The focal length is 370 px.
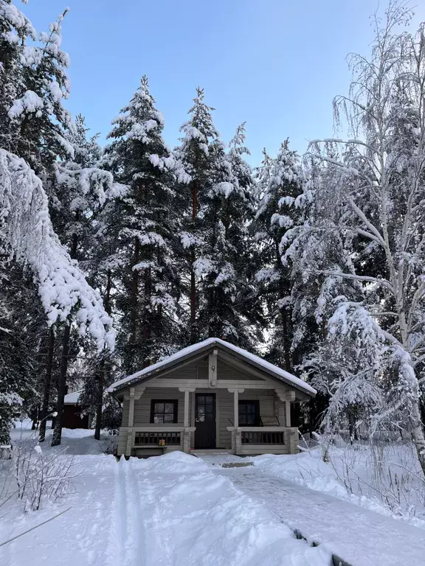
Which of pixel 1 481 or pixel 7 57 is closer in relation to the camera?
pixel 1 481

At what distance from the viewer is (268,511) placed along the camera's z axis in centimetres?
510

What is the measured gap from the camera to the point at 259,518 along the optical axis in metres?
4.67

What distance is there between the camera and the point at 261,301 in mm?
22266

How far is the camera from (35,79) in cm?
1177

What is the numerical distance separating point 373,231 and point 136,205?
12.9m

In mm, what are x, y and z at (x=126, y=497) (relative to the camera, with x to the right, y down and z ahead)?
(-1509, 3776, 6512)

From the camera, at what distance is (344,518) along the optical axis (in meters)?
4.96

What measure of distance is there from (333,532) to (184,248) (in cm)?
1687

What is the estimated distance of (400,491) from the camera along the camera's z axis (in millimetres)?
6617

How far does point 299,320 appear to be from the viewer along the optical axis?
62.7 ft

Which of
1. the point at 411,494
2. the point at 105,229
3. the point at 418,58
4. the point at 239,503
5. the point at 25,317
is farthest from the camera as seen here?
the point at 105,229

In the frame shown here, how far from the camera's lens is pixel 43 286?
6.39 metres

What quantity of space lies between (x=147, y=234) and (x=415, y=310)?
1277cm

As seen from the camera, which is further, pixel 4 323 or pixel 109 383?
pixel 109 383

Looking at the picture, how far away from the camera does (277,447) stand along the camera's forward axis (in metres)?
14.5

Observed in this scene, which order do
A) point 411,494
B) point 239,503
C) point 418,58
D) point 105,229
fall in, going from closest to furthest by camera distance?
point 239,503 → point 411,494 → point 418,58 → point 105,229

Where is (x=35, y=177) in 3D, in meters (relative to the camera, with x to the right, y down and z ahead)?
(-2.93, -1.75, 6.12)

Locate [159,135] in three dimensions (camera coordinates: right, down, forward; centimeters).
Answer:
(-291, -811, 2044)

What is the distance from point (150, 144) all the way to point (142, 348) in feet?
35.8

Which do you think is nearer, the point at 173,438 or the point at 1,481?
the point at 1,481

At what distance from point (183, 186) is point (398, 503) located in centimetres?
1888

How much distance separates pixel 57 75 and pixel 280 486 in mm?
13516
